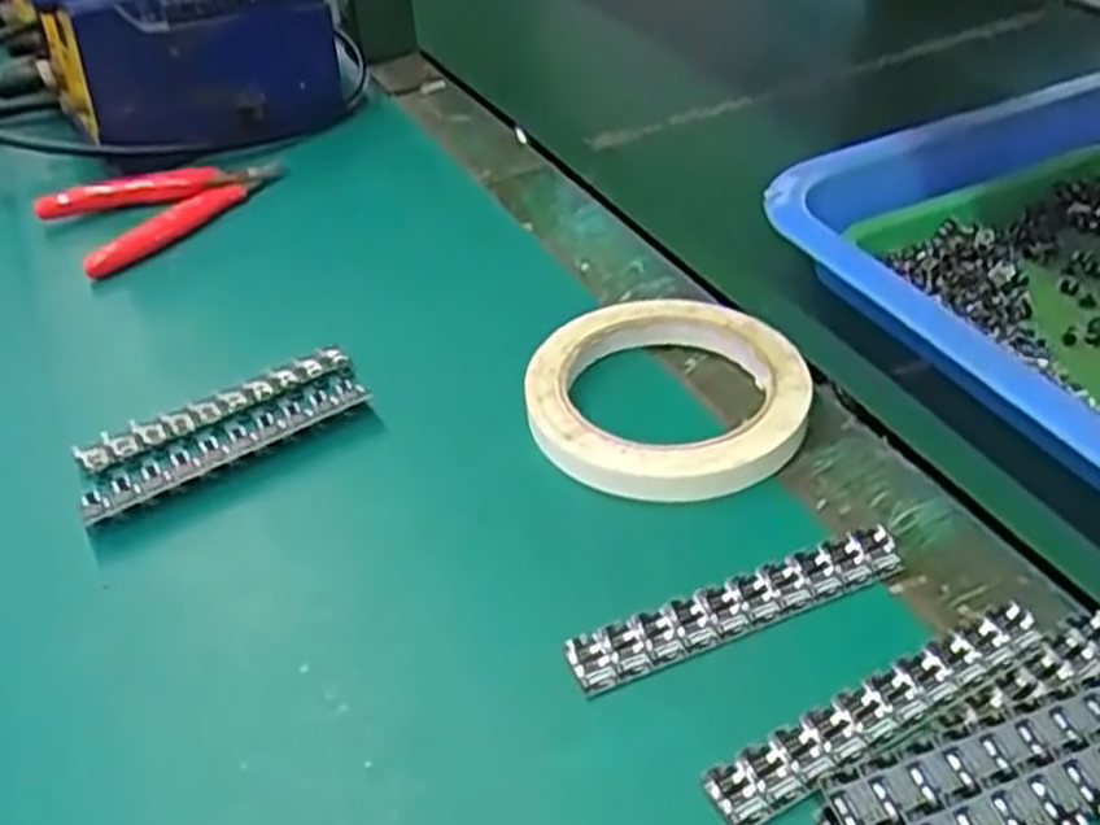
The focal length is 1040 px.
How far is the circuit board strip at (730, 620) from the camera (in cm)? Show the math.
Edges: (571, 670), (896, 547)
Actual size ≈ 10.5 cm
Apparent size = √((896 - 571)² + (670 - 547)²) = 347 px
Depth = focal length × actual size / apparent size = 1040 × 10.5 / 347 = 31.5 cm
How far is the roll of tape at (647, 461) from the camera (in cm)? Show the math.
Edges: (523, 398), (812, 398)
Actual size ≈ 10.8 cm
Apparent size = 812 - 523 = 289 px
Depth = focal length × actual size / apparent size = 1040 × 10.8 / 289 = 38.9 cm
